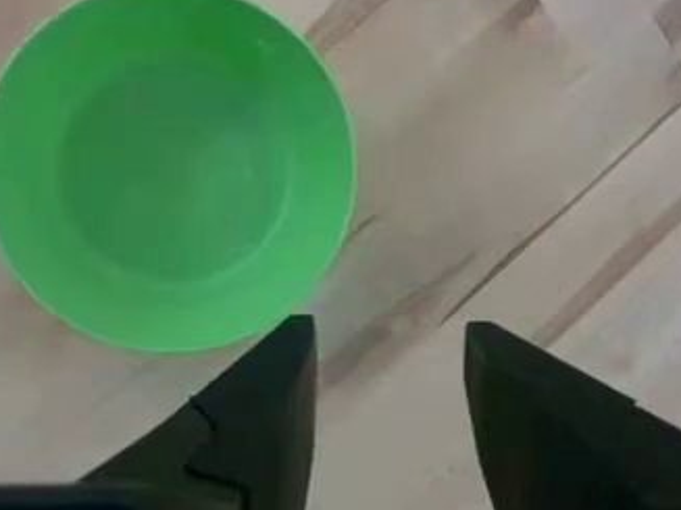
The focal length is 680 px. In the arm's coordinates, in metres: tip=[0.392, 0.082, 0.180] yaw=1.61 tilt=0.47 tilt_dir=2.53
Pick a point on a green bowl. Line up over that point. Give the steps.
Green bowl: pixel (169, 180)
Going straight down, the gripper lands at: (236, 288)
Error right in the picture ≈ -0.025 m
Error up in the picture ≈ 0.042 m
Picture right, in the arm's axes = (cos(yaw), sin(yaw)) = (cos(1.61), sin(1.61)) = (-0.039, 0.999)
Picture up, in the arm's axes = (-sin(yaw), cos(yaw)) = (-0.999, -0.039)
Move = error right · picture right + error up · picture up = -0.025 · (-0.039, 0.999) + 0.042 · (-0.999, -0.039) = (-0.041, -0.027) m
Goal = tip + move = (0.392, 0.082) + (-0.041, -0.027) = (0.351, 0.055) m
Distance to move = √((-0.041)² + (-0.027)²) = 0.049 m
Lined up before the move (within 0.02 m)? 0.049 ≥ 0.02, so no
